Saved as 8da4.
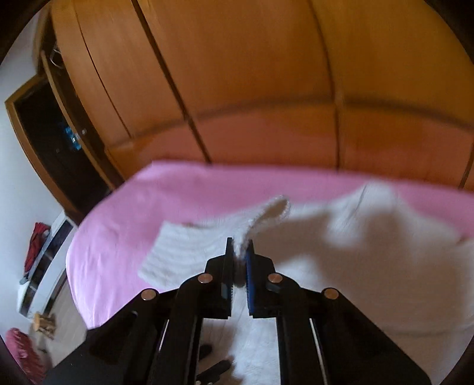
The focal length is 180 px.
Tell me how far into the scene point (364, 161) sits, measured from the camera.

32.8 cm.

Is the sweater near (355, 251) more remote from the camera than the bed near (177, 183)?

No.

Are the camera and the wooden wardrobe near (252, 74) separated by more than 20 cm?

Yes.

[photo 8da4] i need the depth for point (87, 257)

34.8 cm.

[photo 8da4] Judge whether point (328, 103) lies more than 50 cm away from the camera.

No.

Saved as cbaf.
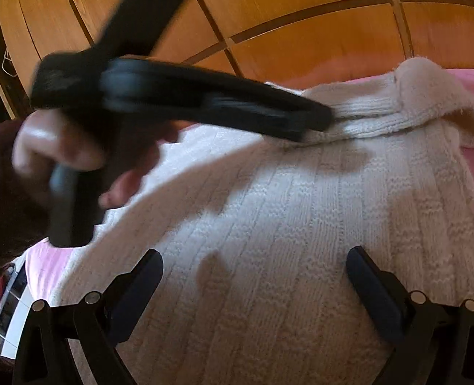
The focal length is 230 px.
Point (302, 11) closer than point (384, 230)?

No.

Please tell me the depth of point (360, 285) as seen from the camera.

8.2 cm.

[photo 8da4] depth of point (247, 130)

42.8 cm.

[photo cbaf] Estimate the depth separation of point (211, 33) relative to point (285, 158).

23.9 cm.

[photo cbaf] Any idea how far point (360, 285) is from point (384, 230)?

3.5 cm.

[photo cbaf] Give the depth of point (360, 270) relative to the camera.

8.3 cm.

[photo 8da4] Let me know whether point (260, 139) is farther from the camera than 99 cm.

No.

